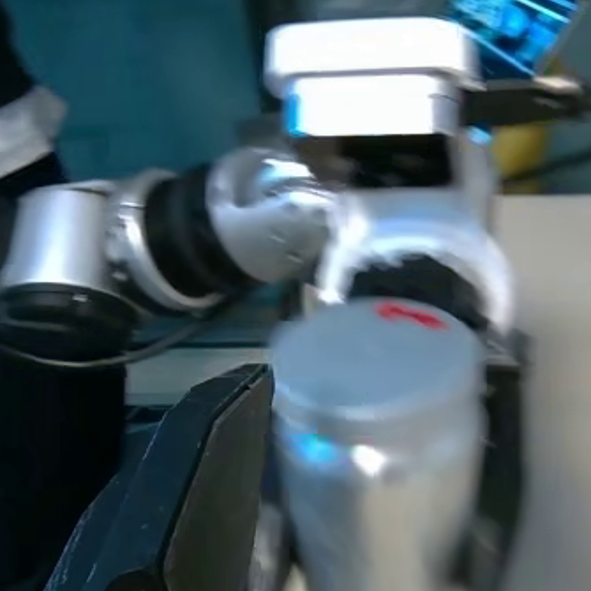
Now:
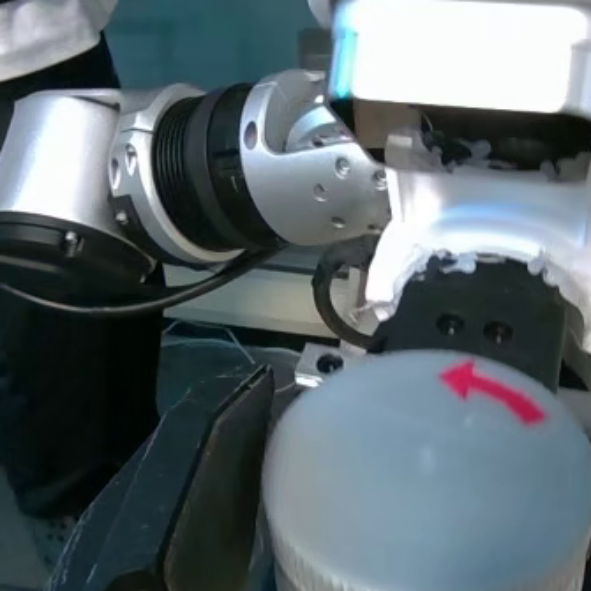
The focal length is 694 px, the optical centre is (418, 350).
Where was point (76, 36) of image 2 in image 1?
[29, 146]
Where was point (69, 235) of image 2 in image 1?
[76, 297]
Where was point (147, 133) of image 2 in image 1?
[135, 208]
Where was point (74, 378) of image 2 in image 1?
[45, 466]
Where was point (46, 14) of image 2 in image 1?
[0, 129]
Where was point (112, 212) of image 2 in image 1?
[109, 275]
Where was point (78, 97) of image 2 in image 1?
[72, 189]
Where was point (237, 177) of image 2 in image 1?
[211, 231]
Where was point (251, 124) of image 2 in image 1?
[216, 188]
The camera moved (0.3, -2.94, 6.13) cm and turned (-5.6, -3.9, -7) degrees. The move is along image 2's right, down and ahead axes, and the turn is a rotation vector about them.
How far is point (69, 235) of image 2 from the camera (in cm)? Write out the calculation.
Match in image 1: (76, 297)
Lens distortion: small
Corrected for the turn = (76, 297) rotated by (5.6, 3.9, 7) degrees = (141, 193)
Parallax in x = 141 - 69 = 72 px
Pixels from centre = 141 - 418 = -277 px
Depth = (focal length * move right - pixels from centre * move ahead) / parallax = (694 * 0.3 - (-277) * 6.13) / 72 = (208.2 - (-1698.01)) / 72 = 1906.21 / 72 = 26.5 cm
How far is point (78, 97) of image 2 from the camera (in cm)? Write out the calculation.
Match in image 1: (72, 189)
Lens distortion: small
Corrected for the turn = (72, 189) rotated by (5.6, 3.9, 7) degrees = (146, 83)
Parallax in x = 146 - 78 = 68 px
Pixels from centre = 146 - 418 = -272 px
Depth = (focal length * move right - pixels from centre * move ahead) / parallax = (694 * 0.3 - (-272) * 6.13) / 68 = (208.2 - (-1667.36)) / 68 = 1875.56 / 68 = 27.6 cm
